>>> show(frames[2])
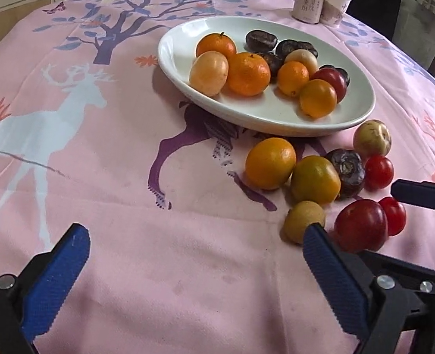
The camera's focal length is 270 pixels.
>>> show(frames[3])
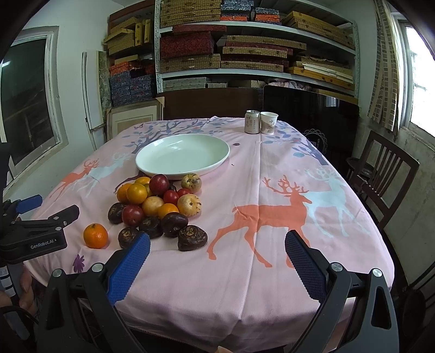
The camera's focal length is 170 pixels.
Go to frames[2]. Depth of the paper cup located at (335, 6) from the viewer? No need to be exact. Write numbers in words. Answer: four hundred fifty-eight millimetres
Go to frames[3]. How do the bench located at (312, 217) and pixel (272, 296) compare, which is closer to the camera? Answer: pixel (272, 296)
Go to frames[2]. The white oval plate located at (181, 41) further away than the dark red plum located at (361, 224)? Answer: yes
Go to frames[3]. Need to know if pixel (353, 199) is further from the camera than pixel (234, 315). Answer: yes
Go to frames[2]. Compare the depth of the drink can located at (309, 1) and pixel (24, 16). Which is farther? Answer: pixel (24, 16)
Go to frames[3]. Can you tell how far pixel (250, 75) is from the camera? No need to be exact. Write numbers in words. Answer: one thousand one hundred ninety-four millimetres
